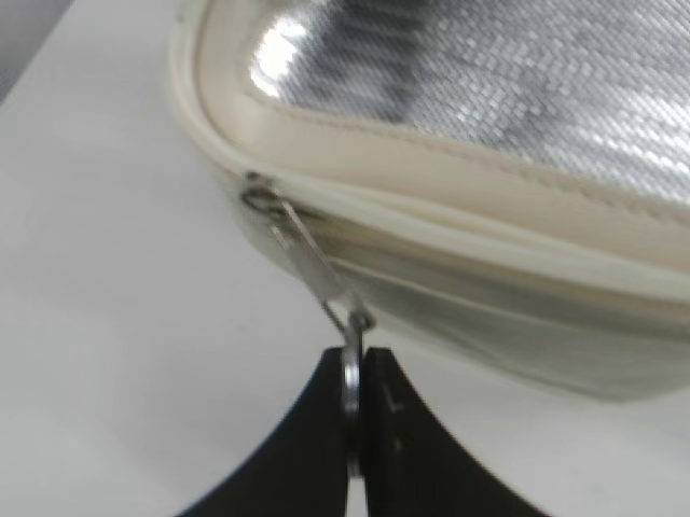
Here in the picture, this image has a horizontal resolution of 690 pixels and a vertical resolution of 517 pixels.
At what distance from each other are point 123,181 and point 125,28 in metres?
0.118

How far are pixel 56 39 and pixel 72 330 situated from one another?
209 mm

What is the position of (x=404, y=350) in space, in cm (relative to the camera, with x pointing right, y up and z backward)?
(2.4, -4.5, -21.7)

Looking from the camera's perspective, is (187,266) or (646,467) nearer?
(646,467)

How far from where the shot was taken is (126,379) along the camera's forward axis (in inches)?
9.30

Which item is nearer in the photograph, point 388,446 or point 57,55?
point 388,446

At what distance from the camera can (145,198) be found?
0.899 feet

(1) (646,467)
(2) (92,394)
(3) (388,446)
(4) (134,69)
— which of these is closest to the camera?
(3) (388,446)

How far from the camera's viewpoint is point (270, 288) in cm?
23.3

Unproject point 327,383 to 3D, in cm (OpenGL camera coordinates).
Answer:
(-0.3, -2.6, -9.7)

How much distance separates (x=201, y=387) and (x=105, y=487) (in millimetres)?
55

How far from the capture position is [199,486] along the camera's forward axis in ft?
0.690

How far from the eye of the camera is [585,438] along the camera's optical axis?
0.188 m

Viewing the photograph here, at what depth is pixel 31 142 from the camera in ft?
1.042

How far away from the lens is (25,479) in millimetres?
232

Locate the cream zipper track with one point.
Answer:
(431, 221)

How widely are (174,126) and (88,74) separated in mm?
84

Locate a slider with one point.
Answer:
[260, 198]

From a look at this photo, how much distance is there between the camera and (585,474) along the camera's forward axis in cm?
18.3
